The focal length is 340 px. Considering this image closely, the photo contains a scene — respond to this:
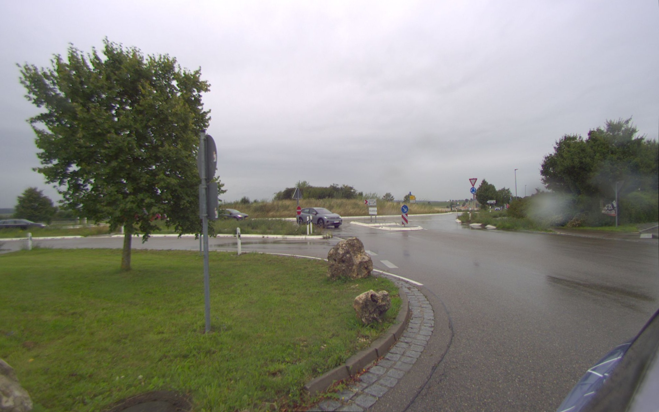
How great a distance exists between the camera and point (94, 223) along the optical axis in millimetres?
9133

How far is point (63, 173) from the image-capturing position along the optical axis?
27.8 ft

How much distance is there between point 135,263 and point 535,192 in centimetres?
3417

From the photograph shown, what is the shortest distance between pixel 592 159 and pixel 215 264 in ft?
70.9

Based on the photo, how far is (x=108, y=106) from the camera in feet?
26.3

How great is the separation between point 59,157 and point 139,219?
2.30m

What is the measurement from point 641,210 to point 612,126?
5.94 meters

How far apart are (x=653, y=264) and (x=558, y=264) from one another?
6.84ft

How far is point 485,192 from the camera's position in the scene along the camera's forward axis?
74856 millimetres

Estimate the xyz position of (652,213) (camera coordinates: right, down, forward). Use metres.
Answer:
(22.02, 0.71, 22.91)

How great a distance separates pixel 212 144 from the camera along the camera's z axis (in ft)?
14.2

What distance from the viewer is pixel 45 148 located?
25.8ft

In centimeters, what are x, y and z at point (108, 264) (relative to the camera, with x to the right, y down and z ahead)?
(-711, 198, 1116)

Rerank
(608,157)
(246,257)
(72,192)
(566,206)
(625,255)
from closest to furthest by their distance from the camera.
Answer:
(72,192)
(625,255)
(246,257)
(608,157)
(566,206)

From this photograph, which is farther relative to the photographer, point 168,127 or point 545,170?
point 545,170

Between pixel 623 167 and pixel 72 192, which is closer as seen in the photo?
pixel 72 192

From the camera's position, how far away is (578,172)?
854 inches

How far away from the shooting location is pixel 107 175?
7561 millimetres

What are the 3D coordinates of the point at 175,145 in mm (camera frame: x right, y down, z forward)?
(-4139, -1519, 9415)

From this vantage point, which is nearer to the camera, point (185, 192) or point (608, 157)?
point (185, 192)

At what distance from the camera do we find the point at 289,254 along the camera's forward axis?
12.3m

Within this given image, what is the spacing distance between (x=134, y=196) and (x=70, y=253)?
42.1 ft

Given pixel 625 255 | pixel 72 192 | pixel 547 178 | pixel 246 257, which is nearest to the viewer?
pixel 72 192
